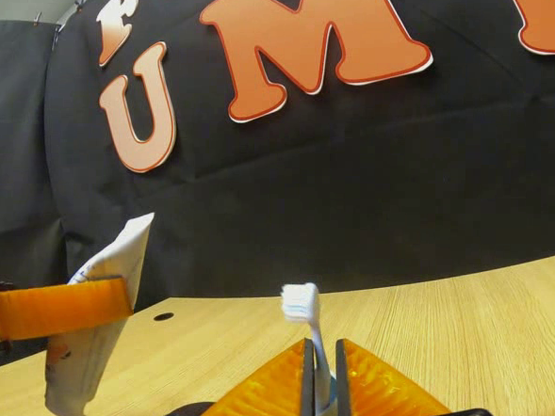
Prompt: From the camera, how far is the surface at [96, 168]? Use cm.
Response: About 75.5cm.

Prompt: What's the depth to the surface at [133, 136]? Use cm.
Response: Close to 67.7cm.

Prompt: Between the surface at [135, 32] and the surface at [551, 256], which is at greater depth?
Response: The surface at [135, 32] sits farther back.

Prompt: what is distance between the surface at [96, 168] and the surface at [364, 134]
Use cm.
Response: About 73.3cm apart.

